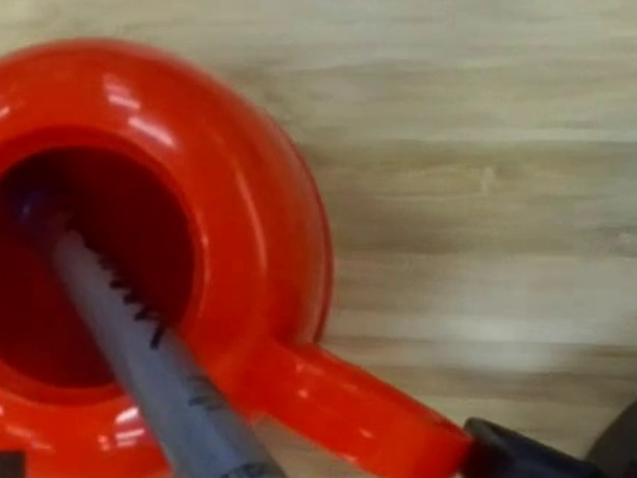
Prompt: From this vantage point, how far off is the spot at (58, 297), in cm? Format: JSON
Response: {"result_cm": 23.7}

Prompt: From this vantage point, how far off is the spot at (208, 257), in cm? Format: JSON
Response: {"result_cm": 21.0}

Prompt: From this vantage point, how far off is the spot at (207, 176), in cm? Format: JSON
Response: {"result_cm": 21.2}

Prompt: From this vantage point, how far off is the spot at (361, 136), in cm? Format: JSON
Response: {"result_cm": 30.0}

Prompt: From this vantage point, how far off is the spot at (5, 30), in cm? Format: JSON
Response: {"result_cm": 29.9}

